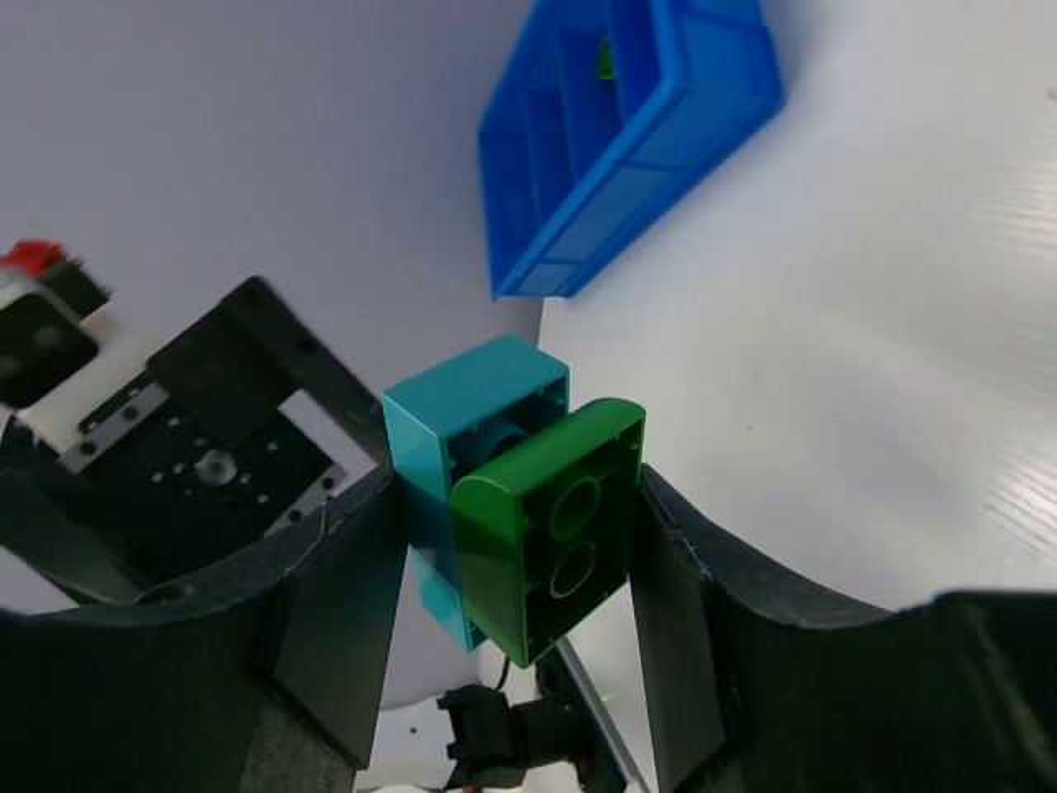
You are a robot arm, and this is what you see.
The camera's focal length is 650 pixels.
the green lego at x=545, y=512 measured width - 4.5 cm
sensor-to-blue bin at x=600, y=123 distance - 53.9 cm
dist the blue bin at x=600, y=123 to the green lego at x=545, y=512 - 49.7 cm
